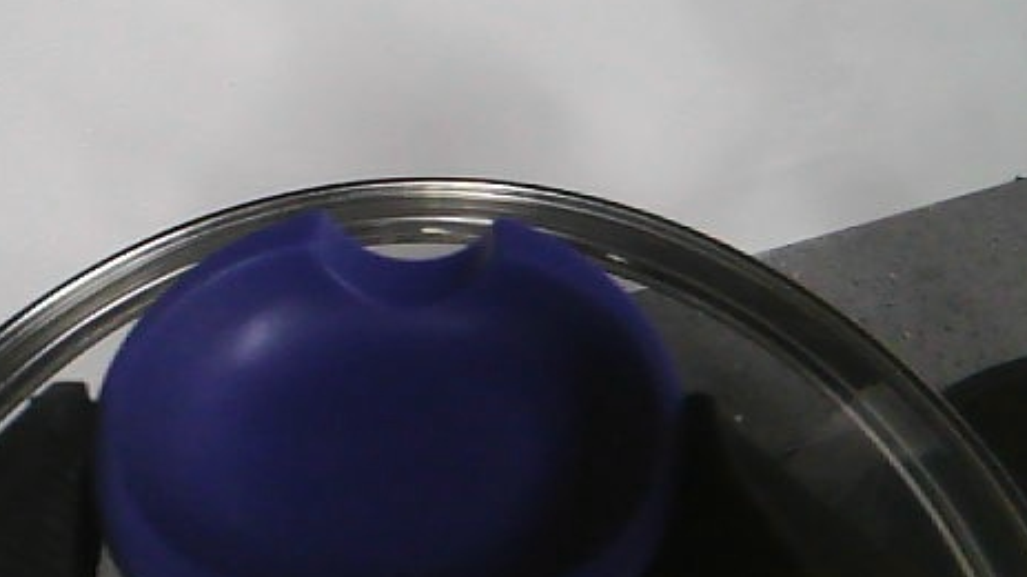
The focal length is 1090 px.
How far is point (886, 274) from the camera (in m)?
0.525
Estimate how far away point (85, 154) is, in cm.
36.8
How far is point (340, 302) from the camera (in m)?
0.132
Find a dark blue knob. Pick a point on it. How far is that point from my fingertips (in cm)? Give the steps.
Where the fingertips would meet: pixel (376, 467), depth: about 11.6 cm
Dark blue knob: pixel (387, 471), depth: about 11.8 cm
Forward = object depth - fingertip depth = 11.8 - 11.6 = 0.2 cm
Right of the fingertips: about 0.1 cm
Down from the fingertips: about 0.1 cm
Straight-line distance = sqrt(forward^2 + right^2 + down^2) = sqrt(0.2^2 + 0.1^2 + 0.1^2) = 0.2 cm
